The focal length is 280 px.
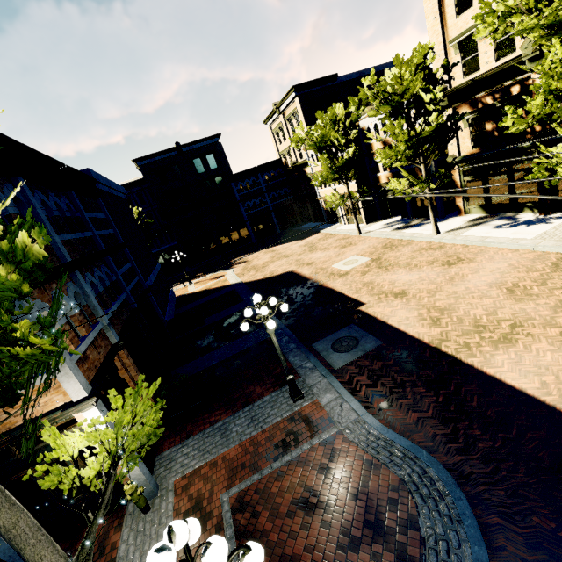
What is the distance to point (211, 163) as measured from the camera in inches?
1505

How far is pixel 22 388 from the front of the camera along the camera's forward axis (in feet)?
7.63

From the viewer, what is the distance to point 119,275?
12.4 m

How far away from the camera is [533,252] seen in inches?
489

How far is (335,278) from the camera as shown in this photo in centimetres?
1748

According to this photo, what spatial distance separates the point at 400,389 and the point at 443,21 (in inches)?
810

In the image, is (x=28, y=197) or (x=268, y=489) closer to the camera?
(x=268, y=489)

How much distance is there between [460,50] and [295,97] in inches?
732

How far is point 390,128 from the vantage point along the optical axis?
56.0ft

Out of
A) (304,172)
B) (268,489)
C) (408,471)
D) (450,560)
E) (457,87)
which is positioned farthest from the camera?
(304,172)

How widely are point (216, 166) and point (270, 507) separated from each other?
3932cm

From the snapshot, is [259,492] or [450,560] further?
[259,492]

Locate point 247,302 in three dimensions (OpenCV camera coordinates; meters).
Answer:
(-2.23, 1.42, 18.53)

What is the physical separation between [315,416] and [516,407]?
188 inches

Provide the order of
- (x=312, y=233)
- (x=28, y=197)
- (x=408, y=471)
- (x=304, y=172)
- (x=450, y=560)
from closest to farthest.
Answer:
(x=450, y=560), (x=408, y=471), (x=28, y=197), (x=312, y=233), (x=304, y=172)

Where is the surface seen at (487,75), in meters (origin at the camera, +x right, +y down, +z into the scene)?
(10.95, -10.90, 14.88)

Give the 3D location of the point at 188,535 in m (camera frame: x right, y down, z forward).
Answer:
(-0.96, 2.63, 2.91)

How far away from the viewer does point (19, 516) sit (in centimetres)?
326

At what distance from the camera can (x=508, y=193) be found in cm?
1667

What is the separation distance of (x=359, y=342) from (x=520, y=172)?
14.4 m

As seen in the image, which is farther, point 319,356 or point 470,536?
point 319,356

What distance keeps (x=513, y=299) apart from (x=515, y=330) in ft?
6.29

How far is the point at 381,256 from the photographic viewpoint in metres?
18.3
